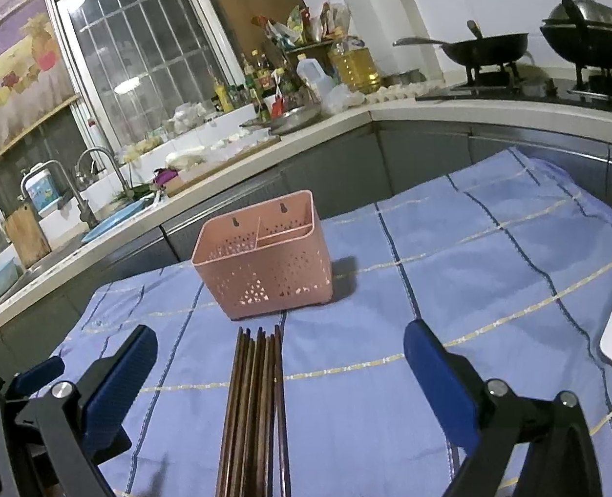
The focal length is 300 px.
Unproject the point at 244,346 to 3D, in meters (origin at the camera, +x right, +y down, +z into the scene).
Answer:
(-0.074, 0.122, 0.352)

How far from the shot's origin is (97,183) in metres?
1.054

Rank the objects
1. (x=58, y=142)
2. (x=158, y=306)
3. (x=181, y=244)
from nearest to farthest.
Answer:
(x=158, y=306) < (x=181, y=244) < (x=58, y=142)

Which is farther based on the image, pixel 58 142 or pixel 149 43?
pixel 149 43

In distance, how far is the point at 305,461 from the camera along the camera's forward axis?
21.7 cm

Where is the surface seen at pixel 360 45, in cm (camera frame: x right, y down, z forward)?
(22.8, -78.2, 96.0)

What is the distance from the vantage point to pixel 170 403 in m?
0.304

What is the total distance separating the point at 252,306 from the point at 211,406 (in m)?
0.145

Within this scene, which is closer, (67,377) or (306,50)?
(67,377)

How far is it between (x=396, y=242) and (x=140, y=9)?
1.701m

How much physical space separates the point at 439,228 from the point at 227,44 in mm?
1325

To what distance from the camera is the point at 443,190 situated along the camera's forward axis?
0.515m

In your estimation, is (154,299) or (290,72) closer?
(154,299)

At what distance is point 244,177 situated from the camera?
810 millimetres

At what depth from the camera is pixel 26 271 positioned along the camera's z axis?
93.3 centimetres

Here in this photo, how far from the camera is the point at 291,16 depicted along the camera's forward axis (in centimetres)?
104.4

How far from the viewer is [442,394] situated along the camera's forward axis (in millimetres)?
82

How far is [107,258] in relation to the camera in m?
0.706

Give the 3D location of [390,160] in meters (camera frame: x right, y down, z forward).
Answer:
(0.295, -0.299, 0.977)

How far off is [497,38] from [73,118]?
64.76 inches

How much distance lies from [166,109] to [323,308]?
4.587 feet

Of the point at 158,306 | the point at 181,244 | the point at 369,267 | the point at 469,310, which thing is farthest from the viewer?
the point at 181,244

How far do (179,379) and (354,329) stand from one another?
22.9 cm
